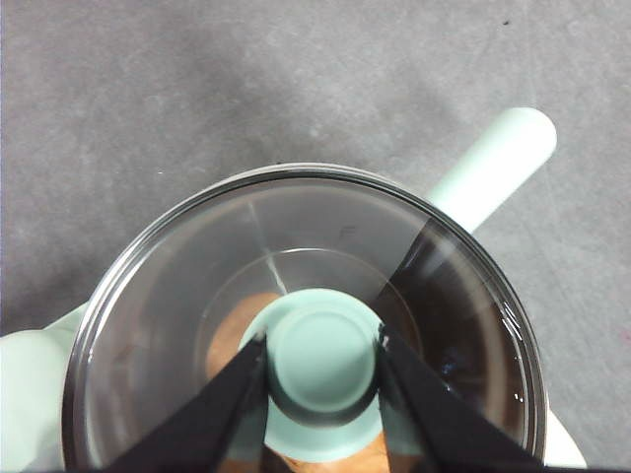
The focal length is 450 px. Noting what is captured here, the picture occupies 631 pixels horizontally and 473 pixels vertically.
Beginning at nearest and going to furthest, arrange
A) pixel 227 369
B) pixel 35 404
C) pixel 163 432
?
pixel 163 432
pixel 227 369
pixel 35 404

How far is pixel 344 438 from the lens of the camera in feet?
0.397

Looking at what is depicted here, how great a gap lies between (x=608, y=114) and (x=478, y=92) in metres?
0.105

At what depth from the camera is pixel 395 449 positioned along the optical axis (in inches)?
4.01

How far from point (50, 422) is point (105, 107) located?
0.231 meters

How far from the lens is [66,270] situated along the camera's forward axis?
0.309 metres

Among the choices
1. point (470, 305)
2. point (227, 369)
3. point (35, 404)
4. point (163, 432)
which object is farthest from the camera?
point (35, 404)

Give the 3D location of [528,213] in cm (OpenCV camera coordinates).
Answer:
(15.4, -1.8, 33.6)

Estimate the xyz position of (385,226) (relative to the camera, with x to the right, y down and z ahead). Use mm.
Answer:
(25, -4, 181)

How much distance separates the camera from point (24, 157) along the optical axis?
1.074ft

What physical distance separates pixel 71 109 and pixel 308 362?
0.319m

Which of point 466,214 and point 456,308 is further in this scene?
point 466,214

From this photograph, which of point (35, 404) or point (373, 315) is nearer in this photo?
point (373, 315)

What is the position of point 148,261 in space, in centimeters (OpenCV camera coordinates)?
(-6.3, 0.9, 16.3)

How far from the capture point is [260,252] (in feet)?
0.610

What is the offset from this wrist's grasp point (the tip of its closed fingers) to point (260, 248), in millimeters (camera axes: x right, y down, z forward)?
(-27, -25, 62)

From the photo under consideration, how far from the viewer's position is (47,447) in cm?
20.0

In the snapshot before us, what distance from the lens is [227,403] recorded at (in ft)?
0.281

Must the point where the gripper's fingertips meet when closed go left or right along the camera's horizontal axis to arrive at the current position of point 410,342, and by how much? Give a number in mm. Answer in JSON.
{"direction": "right", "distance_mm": 36}

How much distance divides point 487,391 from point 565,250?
0.207m

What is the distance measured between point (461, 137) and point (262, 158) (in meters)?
0.154

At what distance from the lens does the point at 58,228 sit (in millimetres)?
316

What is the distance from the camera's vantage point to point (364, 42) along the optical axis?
0.364 m

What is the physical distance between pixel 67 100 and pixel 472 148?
0.297 meters

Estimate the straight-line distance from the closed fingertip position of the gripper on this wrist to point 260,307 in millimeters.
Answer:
69

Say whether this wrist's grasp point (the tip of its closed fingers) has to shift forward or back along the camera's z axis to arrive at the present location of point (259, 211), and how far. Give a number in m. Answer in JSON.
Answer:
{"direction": "forward", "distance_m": 0.053}

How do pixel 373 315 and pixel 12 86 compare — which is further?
pixel 12 86
